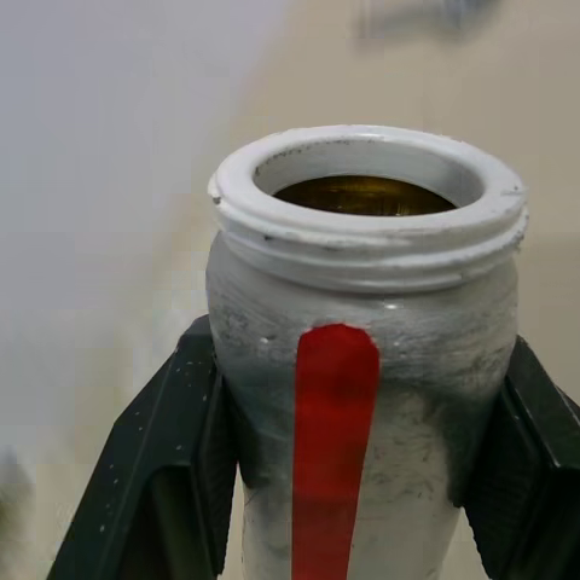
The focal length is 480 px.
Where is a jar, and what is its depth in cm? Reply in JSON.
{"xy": [365, 363], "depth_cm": 5.6}
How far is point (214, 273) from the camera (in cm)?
6.5
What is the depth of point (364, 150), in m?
0.073
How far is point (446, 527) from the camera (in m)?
0.078
